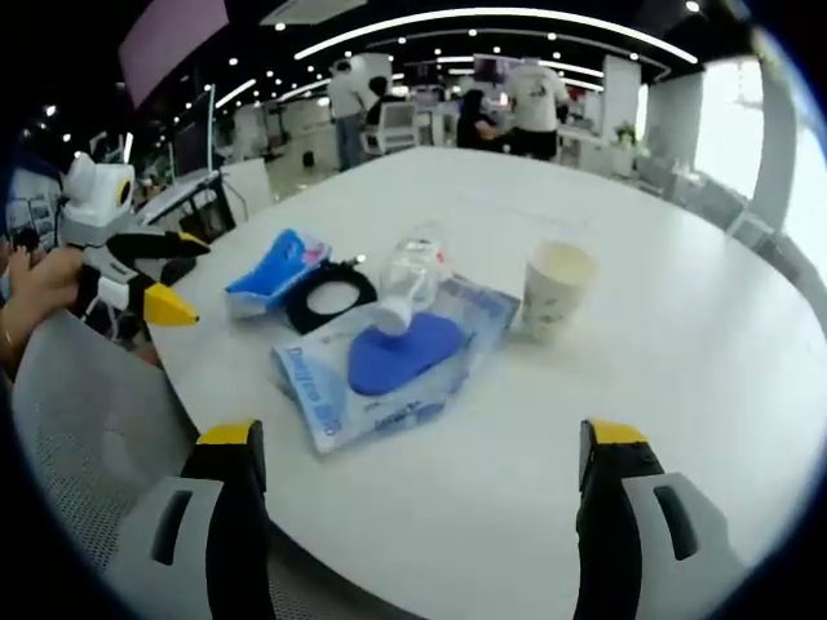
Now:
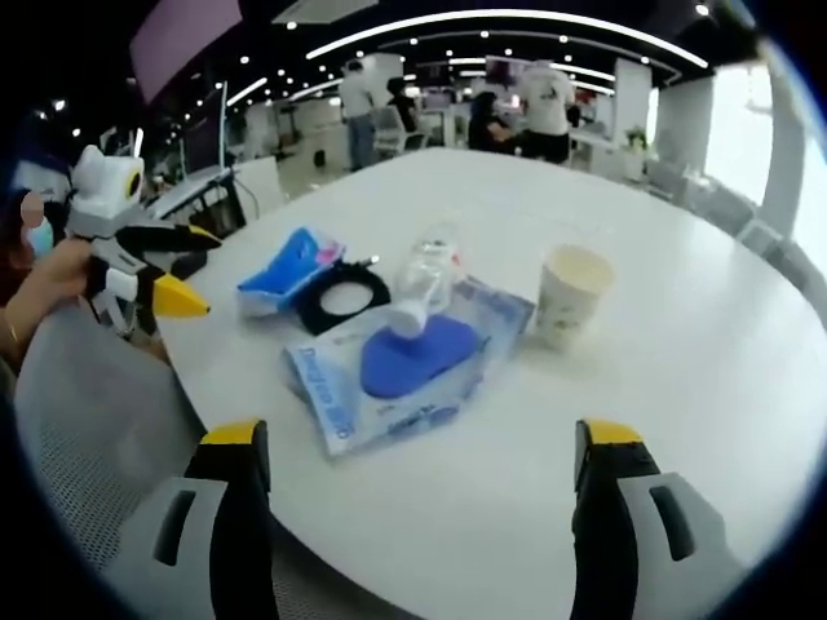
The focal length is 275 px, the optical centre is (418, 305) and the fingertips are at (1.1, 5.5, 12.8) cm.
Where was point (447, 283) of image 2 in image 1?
[433, 280]
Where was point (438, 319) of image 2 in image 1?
[423, 316]
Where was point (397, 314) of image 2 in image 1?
[382, 312]
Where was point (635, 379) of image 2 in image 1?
[624, 372]
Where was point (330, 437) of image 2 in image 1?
[317, 434]
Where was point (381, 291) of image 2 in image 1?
[368, 289]
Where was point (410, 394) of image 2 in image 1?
[396, 391]
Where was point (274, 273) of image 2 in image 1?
[261, 275]
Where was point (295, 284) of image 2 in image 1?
[282, 285]
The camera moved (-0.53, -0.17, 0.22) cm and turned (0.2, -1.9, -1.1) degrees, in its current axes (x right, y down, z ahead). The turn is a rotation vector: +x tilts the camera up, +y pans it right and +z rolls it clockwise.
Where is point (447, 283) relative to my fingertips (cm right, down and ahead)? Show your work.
Same point in image 1: (433, 280)
Lens distortion: small
Without the rotation = (433, 280) rotated by (-0.2, 1.9, 1.1) degrees = (443, 281)
Shift in x = 443 − 447 = -4 px, too small to triangulate
Depth ≈ 26.8 cm
Right of the camera = (x − centre x) × depth ÷ focal length = (447 − 418) × 26.8 ÷ 275 = 2.8 cm
Down from the camera = (y − centre y) × depth ÷ focal length = (283 − 305) × 26.8 ÷ 275 = -2.1 cm
Offset = (right, down, depth) − fingertips = (2.8, -2.1, 26.8) − (1.1, 5.5, 12.8) = (1.7, -7.6, 14.0) cm
Would the fingertips close on that exact spot? no
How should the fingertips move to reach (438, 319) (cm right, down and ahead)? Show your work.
Same point in image 1: (423, 316)
Lens distortion: small
Without the rotation = (423, 316) rotated by (-0.2, 1.9, 1.1) degrees = (432, 317)
Shift in x = 432 − 438 = -6 px, too small to triangulate
Depth ≈ 26.3 cm
Right of the camera = (x − centre x) × depth ÷ focal length = (438 − 418) × 26.3 ÷ 275 = 1.9 cm
Down from the camera = (y − centre y) × depth ÷ focal length = (319 − 305) × 26.3 ÷ 275 = 1.3 cm
Offset = (right, down, depth) − fingertips = (1.9, 1.3, 26.3) − (1.1, 5.5, 12.8) = (0.8, -4.2, 13.5) cm
Would the fingertips close on that exact spot? no
